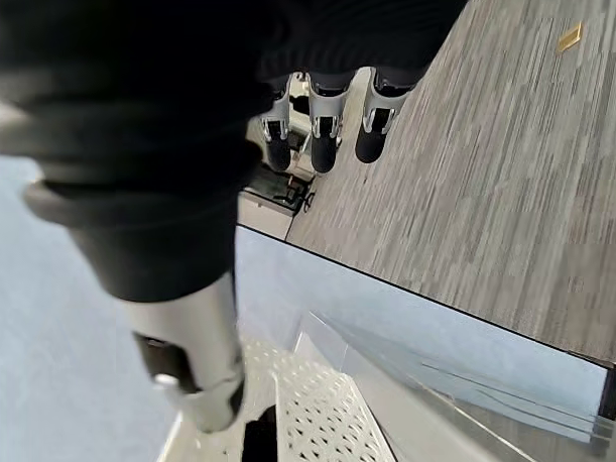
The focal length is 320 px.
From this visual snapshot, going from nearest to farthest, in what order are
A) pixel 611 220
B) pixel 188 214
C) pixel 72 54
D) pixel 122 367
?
1. pixel 72 54
2. pixel 188 214
3. pixel 122 367
4. pixel 611 220

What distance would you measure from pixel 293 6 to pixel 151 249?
70 millimetres

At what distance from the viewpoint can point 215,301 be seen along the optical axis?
0.12 meters

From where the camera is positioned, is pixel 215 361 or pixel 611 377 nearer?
pixel 215 361

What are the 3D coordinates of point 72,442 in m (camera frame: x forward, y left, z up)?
(0.544, 0.427, -0.382)

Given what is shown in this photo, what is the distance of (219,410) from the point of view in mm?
164

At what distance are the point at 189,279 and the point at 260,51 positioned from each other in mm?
75

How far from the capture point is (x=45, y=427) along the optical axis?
54.1 cm

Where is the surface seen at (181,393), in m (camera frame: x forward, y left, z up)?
(0.145, 0.059, -0.076)

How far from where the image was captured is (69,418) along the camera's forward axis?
55.0 cm

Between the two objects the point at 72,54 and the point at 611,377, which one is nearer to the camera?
the point at 72,54

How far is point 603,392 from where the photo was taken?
71.2cm

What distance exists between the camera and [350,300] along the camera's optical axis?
0.68 metres

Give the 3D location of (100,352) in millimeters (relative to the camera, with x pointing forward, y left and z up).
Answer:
(578, 391, -229)

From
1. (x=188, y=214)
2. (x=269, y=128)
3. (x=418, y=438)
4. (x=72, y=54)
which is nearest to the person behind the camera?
(x=72, y=54)

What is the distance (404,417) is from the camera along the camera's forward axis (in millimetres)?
229

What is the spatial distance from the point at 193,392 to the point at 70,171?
0.12m

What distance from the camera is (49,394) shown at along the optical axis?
55.2 centimetres

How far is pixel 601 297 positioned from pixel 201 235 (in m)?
1.17

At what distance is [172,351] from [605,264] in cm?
118.9

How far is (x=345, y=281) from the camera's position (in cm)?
68.5

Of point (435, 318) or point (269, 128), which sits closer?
point (269, 128)

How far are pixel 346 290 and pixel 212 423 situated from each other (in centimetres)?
52.9
